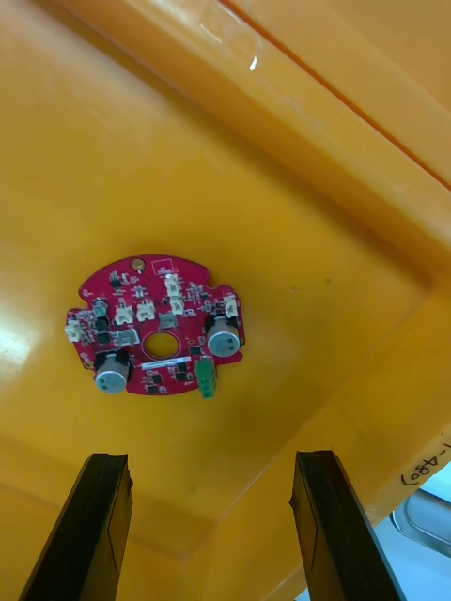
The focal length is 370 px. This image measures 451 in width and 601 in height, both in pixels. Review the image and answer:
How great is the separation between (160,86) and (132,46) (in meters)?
0.019

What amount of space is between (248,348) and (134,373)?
0.217 ft

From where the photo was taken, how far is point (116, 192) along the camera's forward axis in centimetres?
17.8

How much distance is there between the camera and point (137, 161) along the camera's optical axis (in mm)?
173

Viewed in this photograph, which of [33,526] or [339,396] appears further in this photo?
[33,526]

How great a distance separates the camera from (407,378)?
0.190 m

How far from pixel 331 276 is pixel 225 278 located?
0.057 meters

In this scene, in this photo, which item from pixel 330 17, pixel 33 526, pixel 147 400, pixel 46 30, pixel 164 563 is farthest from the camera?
pixel 164 563

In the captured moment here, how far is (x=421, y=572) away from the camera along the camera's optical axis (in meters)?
0.299

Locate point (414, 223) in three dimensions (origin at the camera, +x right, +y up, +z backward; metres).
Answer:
(0.069, 0.023, -0.127)

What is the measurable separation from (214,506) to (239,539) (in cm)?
2.8

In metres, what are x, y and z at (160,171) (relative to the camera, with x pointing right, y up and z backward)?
(-0.027, 0.057, -0.175)

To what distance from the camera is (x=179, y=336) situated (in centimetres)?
19.8

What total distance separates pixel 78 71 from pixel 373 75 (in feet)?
0.399

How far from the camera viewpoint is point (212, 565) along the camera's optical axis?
24.9cm

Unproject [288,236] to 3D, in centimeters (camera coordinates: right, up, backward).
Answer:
(3.7, 2.8, -18.9)

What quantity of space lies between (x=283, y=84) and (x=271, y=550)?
9.12 inches

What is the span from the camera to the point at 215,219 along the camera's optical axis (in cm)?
18.5

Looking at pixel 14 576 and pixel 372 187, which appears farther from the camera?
pixel 14 576

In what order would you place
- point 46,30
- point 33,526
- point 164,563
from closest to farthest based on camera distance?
point 46,30 → point 33,526 → point 164,563

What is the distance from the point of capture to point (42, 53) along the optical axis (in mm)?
155

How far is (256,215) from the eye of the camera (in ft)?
0.607
